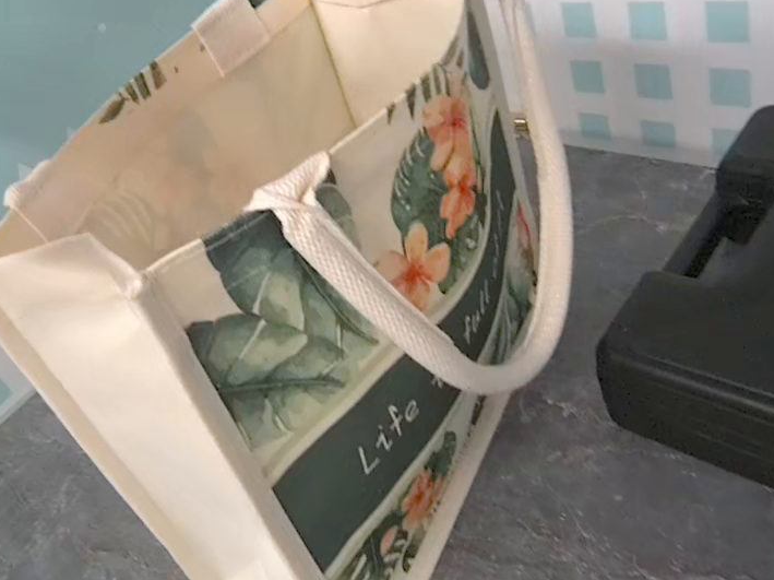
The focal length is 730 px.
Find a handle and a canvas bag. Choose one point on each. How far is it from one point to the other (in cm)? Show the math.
Handle: at (342, 268), depth ~ 26.4 cm
Canvas bag: at (254, 285), depth ~ 27.7 cm
Gap across the image ~ 3.3 cm
Depth gap = 27.7 - 26.4 = 1.3 cm
Total distance = sqrt(gap across the image**2 + depth gap**2) = sqrt(3.3**2 + 1.3**2) = 3.5 cm
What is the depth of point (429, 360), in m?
0.291
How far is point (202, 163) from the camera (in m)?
0.442
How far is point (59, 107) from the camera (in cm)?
74.0
